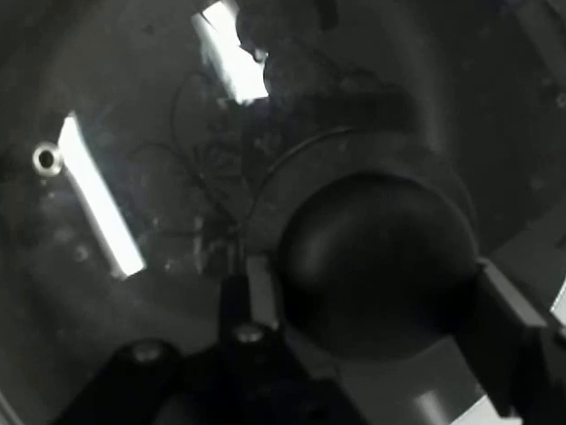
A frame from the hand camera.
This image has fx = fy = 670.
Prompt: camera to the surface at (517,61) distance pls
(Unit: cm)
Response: about 22.5 centimeters

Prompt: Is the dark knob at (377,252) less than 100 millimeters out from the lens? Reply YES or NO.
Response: NO

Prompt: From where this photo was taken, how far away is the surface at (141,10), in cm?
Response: about 20.3 centimeters

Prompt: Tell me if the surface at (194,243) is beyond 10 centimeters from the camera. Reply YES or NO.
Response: YES

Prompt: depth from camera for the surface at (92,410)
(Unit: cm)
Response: about 10.0 centimeters

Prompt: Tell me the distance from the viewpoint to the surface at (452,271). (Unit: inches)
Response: about 6.2 inches

